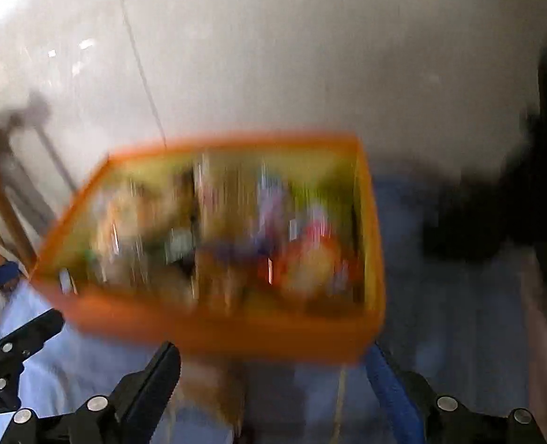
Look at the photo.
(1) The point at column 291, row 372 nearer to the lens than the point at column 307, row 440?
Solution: no
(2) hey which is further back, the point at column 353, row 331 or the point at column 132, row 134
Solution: the point at column 132, row 134
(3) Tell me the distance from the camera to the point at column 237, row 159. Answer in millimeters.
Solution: 353 mm
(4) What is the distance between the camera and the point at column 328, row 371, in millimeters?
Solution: 241 mm
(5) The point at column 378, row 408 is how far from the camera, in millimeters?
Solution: 209 mm
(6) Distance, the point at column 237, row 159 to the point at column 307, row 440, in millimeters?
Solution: 317 mm
